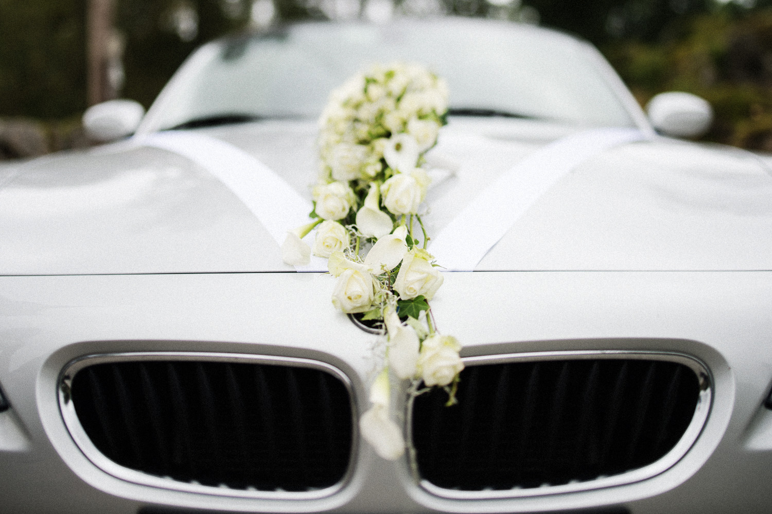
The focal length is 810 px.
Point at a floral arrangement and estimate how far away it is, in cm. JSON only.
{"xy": [384, 230], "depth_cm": 114.5}
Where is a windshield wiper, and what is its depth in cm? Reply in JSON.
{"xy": [217, 120], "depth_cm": 184.3}
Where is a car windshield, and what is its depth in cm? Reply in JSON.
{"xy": [344, 51], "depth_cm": 204.2}
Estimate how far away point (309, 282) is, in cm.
111.4
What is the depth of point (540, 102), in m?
1.897
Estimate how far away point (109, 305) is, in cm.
110.5
